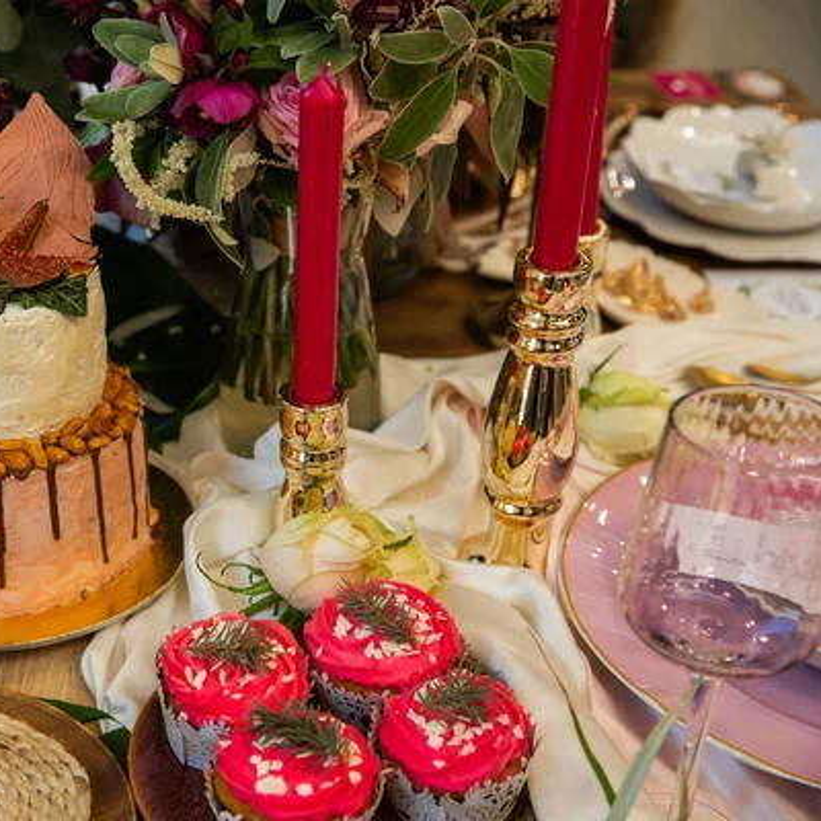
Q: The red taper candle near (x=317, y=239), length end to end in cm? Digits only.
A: 17.8
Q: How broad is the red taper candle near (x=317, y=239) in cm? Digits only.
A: 2.2
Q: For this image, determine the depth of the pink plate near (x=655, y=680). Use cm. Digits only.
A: 109.9
